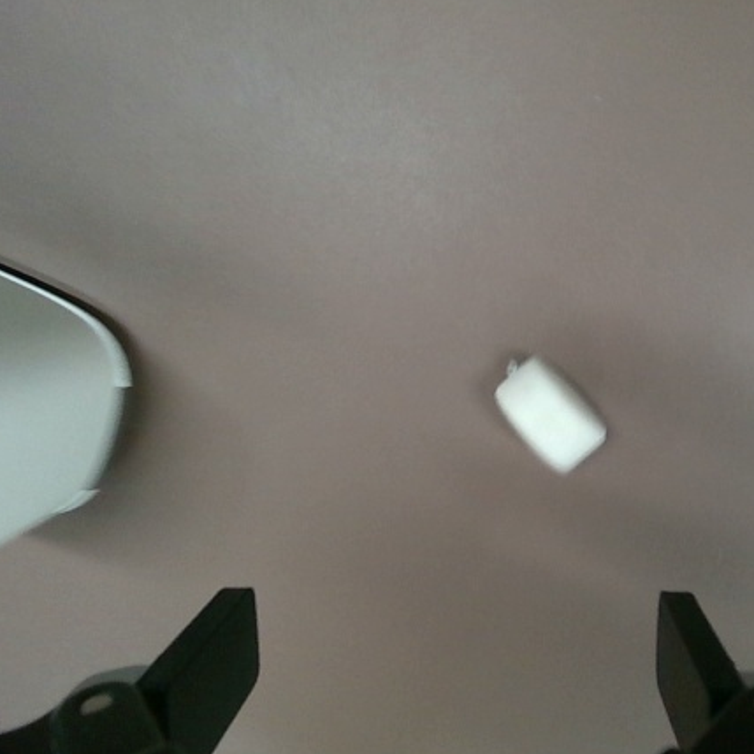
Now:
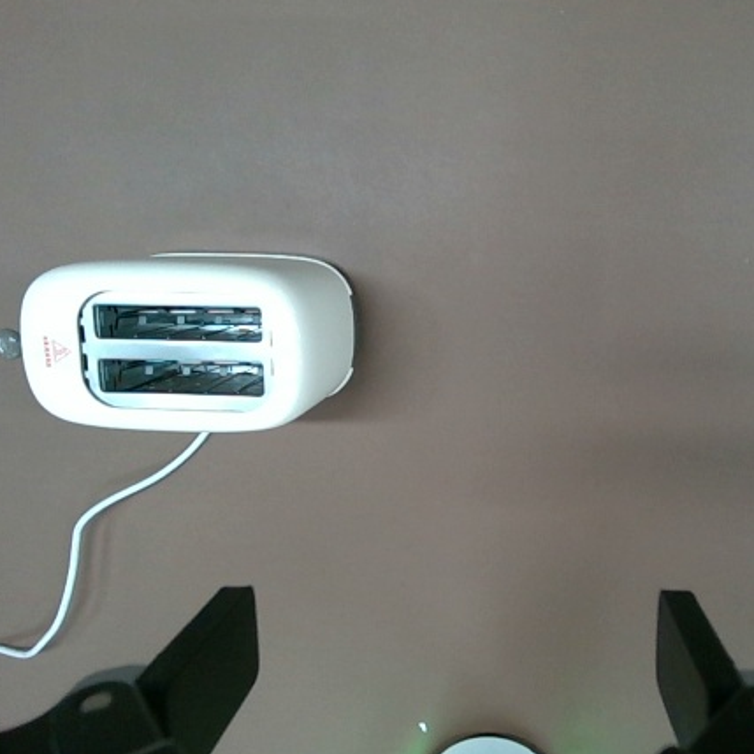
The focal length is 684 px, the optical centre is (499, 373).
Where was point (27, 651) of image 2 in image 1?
out of view
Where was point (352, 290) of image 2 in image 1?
[131, 378]
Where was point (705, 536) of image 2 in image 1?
out of view
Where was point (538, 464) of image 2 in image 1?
[322, 715]
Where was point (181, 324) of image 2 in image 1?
out of view
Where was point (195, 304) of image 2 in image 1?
out of view
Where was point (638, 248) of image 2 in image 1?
[581, 484]
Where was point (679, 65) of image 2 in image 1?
[747, 250]
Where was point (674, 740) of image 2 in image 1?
on the gripper
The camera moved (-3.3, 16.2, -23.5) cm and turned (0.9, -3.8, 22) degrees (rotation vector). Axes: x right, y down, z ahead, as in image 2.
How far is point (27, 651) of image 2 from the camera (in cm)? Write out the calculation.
In image 1: out of view, so can't triangulate
Depth ≈ 72.7 cm
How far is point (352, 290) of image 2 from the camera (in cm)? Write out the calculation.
In image 1: (131, 378)
Lens distortion: small
With the camera's turn undone = (131, 378) rotated by (-0.9, 3.8, -22) degrees = (215, 513)
Disparity in y = 513 - 290 = 223 px
Pixels from centre = 513 - 373 = 140 px
Depth = (focal length · move down - pixels from centre · move ahead) / disparity = (684 · 16.2 - 140 · (-23.5)) / 223 = (11080.8 - (-3290)) / 223 = 14370.8 / 223 = 64.4 cm
